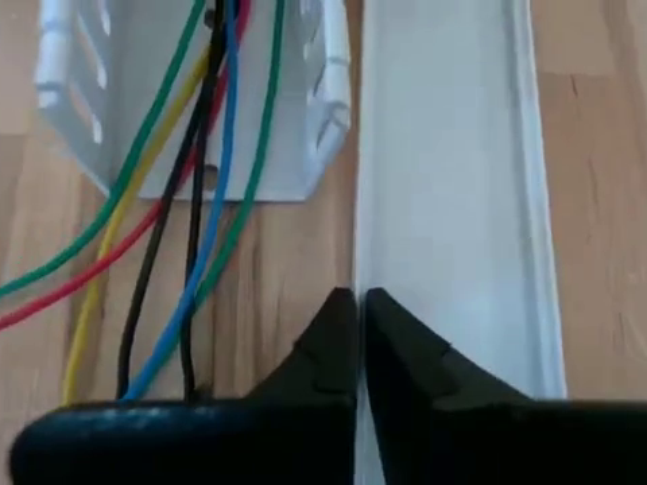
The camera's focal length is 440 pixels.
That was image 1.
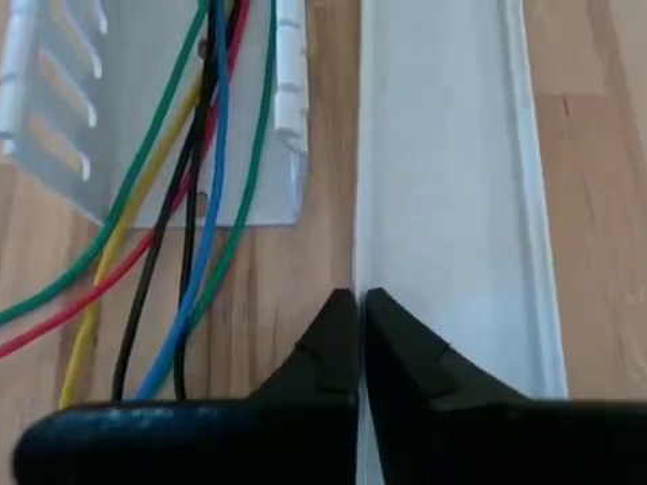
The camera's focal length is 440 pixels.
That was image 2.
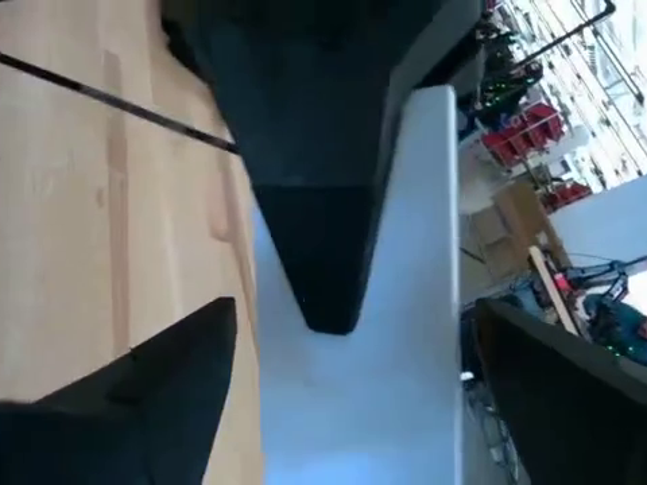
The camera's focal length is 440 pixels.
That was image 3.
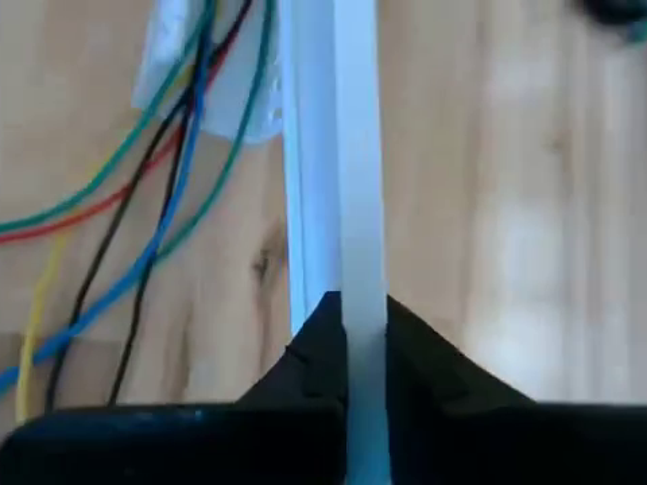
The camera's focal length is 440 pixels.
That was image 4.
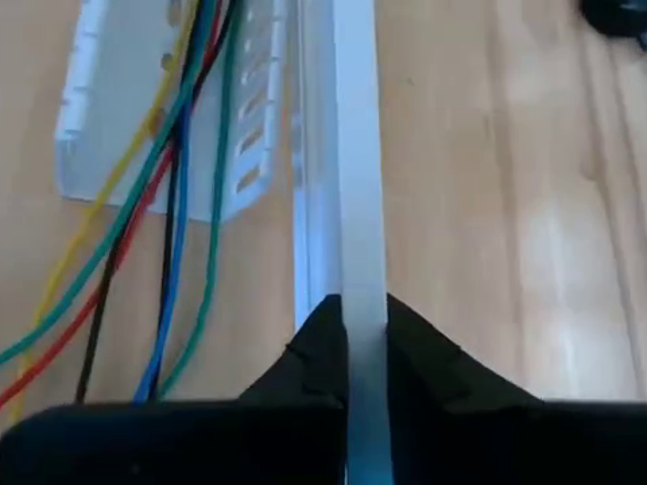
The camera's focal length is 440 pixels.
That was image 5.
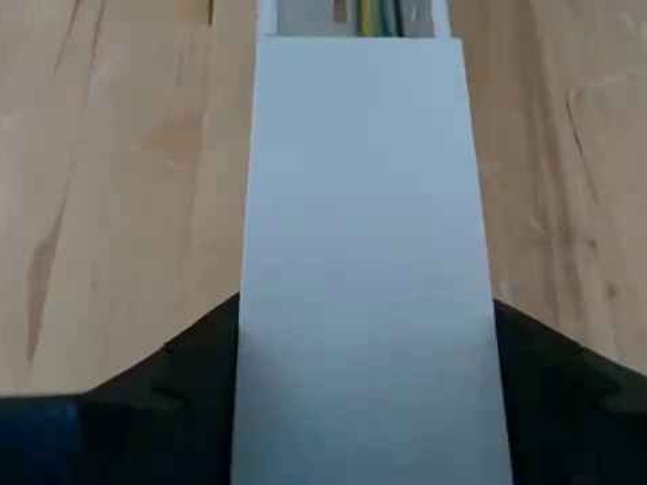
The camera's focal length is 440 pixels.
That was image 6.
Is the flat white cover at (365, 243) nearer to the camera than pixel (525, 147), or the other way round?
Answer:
flat white cover at (365, 243)
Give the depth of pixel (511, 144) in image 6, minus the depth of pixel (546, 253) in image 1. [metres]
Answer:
0.032
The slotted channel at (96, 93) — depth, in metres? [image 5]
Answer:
0.141
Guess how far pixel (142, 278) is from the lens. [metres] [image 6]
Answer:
0.132
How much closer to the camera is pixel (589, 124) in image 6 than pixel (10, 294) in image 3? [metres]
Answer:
0.070
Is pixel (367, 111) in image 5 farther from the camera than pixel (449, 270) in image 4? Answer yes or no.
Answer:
No.
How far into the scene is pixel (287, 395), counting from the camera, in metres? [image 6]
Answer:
0.075
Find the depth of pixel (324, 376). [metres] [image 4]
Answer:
0.065
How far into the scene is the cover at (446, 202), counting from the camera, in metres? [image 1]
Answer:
0.117
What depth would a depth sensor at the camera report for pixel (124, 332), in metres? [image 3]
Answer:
0.258
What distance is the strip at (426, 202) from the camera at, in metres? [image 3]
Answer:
0.097
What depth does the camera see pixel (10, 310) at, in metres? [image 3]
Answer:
0.214
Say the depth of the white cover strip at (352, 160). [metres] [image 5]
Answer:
0.088
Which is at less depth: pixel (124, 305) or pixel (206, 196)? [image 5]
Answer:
pixel (124, 305)
